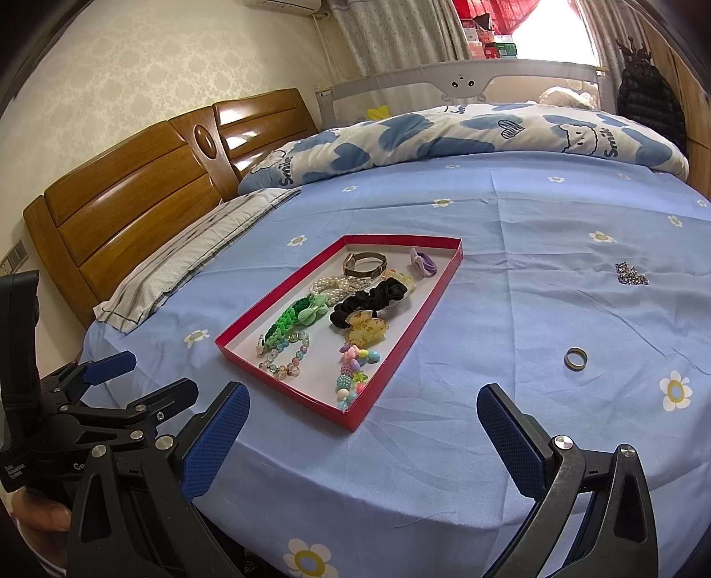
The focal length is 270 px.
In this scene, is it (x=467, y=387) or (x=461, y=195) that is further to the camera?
(x=461, y=195)

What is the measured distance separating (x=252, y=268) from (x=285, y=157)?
28.85 inches

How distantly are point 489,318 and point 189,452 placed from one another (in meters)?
0.27

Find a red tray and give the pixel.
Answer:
[407,329]

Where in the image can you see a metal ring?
(575, 358)

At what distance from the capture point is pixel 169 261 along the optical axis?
587mm

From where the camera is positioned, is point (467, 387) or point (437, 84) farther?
point (437, 84)

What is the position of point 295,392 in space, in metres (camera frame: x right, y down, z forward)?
(-0.053, 0.070, 0.208)

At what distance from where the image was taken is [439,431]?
0.589 feet

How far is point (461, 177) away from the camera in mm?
629

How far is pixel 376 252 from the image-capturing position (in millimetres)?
431

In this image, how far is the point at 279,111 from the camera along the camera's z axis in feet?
4.30

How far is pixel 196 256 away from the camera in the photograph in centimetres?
63.1

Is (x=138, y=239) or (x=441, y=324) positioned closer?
(x=441, y=324)

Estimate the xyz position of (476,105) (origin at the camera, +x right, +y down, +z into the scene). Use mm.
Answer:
(476, -831, 837)

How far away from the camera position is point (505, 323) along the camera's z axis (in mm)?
248

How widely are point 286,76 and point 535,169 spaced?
1.78 metres

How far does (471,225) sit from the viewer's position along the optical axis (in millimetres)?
421

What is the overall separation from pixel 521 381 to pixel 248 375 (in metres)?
0.27
